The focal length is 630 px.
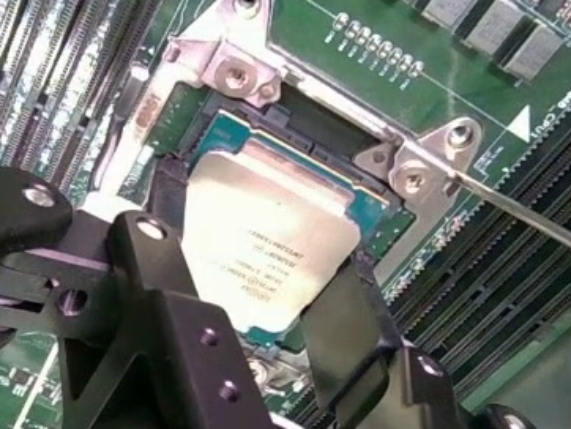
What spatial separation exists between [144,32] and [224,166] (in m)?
0.033

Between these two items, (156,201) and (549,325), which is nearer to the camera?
(156,201)

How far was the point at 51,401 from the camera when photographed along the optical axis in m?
0.185

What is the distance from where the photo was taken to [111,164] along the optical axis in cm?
14.5

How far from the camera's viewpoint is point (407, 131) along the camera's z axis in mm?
146

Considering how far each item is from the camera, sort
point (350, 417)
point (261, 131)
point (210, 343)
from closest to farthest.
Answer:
point (210, 343)
point (350, 417)
point (261, 131)

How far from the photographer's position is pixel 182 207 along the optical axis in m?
0.123

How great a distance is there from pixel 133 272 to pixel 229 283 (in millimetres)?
61

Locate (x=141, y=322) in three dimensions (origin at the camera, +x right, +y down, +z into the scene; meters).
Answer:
(-0.021, 0.015, 0.086)

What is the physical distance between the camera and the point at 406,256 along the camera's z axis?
16.2cm

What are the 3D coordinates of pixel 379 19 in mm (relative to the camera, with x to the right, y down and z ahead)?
(19, -39, 134)

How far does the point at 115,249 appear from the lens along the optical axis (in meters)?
0.105

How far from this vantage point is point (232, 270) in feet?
0.502

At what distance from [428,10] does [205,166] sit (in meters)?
0.054

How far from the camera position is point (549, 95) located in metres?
0.145

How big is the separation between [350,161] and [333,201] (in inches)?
0.40

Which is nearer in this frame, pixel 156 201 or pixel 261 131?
pixel 156 201
